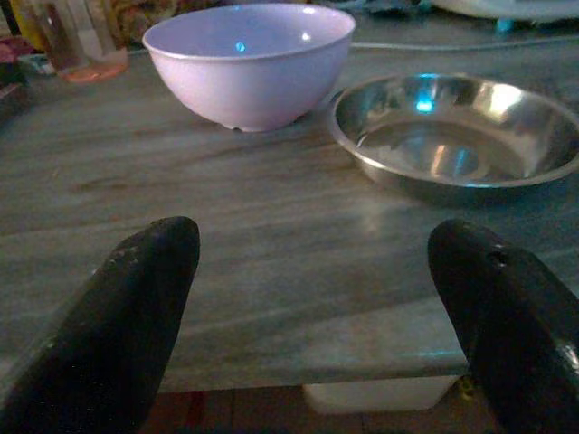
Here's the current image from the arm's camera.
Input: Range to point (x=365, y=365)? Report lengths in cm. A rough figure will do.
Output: Approximately 13cm
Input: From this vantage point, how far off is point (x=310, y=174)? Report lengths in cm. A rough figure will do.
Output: Approximately 21cm
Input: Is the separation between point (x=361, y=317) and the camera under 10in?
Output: Yes
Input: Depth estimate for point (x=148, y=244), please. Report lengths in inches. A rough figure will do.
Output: Approximately 3in
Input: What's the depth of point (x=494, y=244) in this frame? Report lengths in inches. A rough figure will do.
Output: Approximately 3in
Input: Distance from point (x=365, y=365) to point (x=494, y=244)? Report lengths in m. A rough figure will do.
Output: Approximately 0.07m
